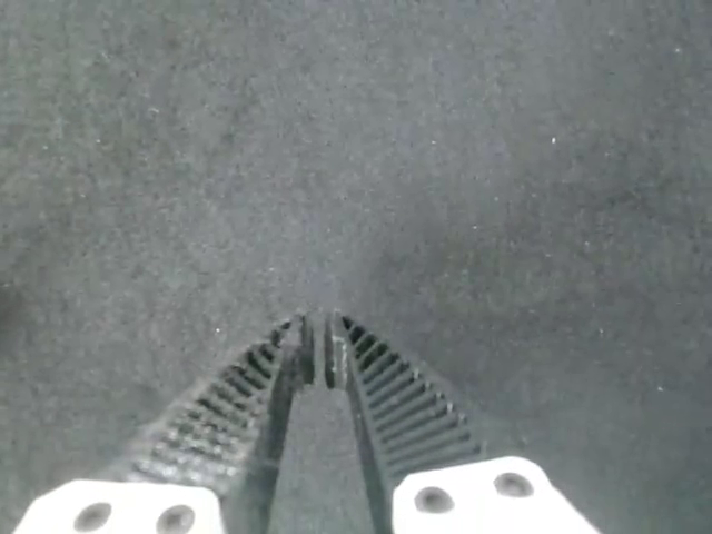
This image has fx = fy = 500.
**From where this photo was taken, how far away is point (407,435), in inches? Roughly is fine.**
About 3 inches

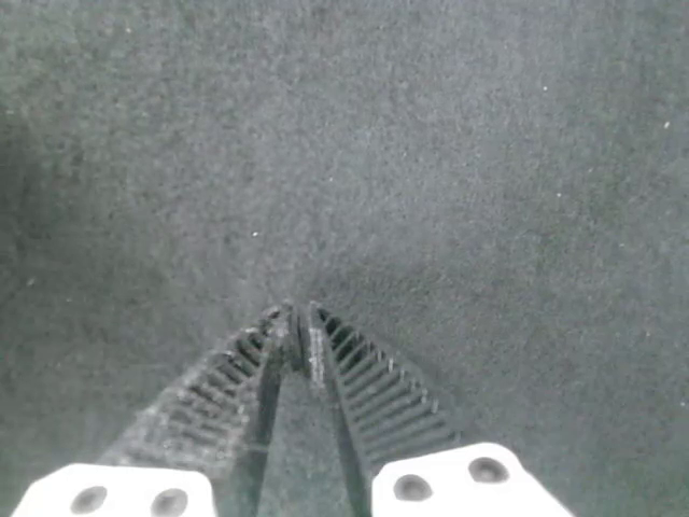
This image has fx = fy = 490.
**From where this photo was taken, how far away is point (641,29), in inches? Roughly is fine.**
About 5 inches

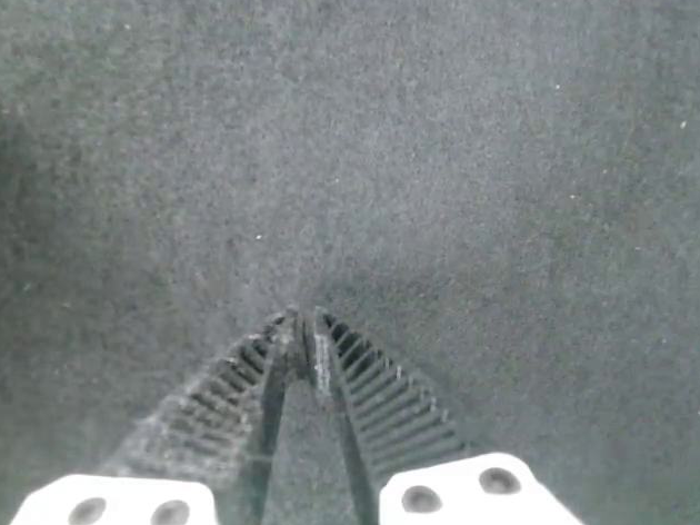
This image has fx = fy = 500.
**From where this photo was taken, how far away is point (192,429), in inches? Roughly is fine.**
About 3 inches

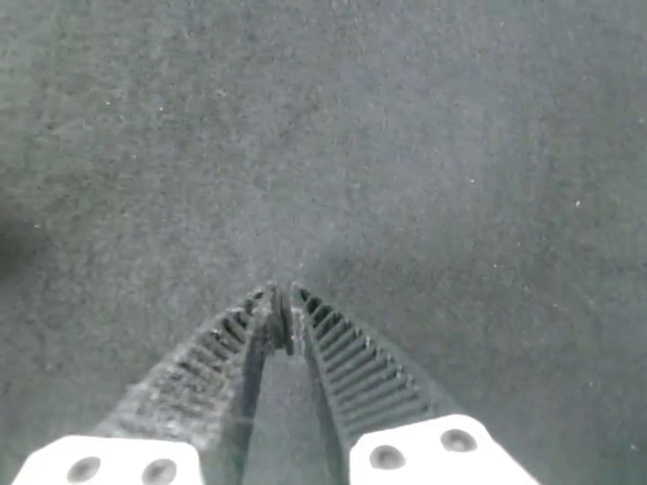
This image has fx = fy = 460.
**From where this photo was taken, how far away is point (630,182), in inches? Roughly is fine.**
About 6 inches

